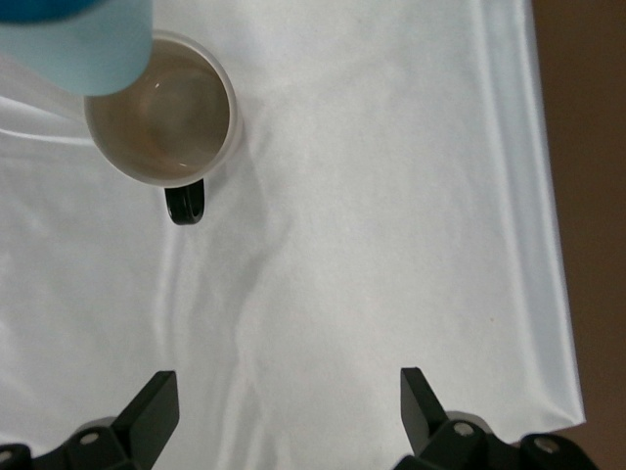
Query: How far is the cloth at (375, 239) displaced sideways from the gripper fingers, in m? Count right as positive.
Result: 0.07
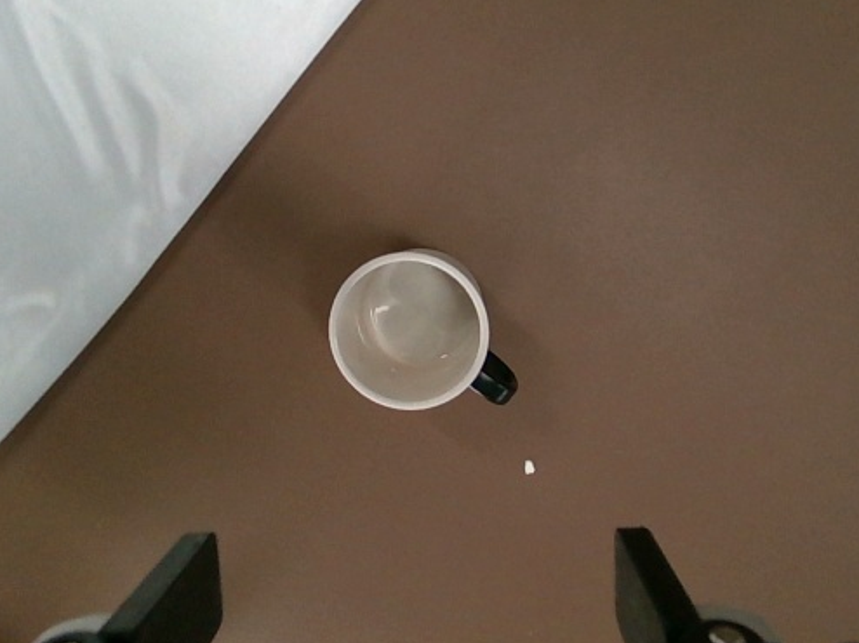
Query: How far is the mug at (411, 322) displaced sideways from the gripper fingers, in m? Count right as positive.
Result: -0.02
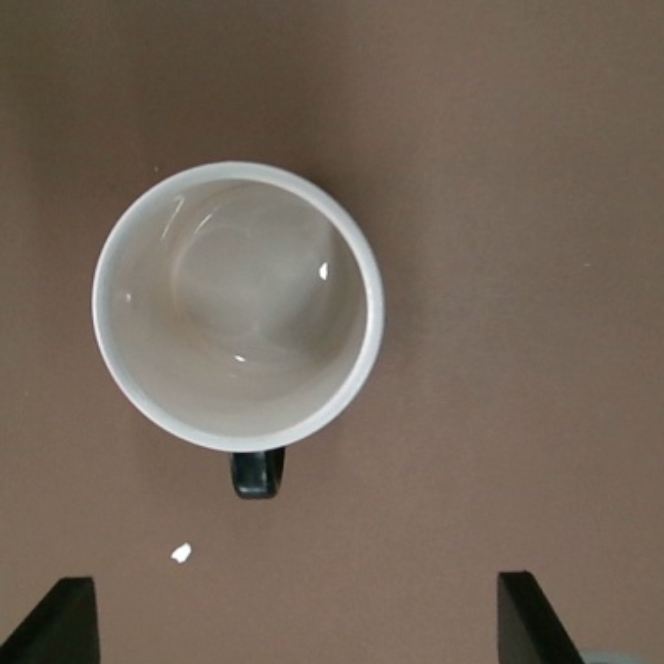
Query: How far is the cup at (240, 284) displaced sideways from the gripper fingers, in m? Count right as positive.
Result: -0.03
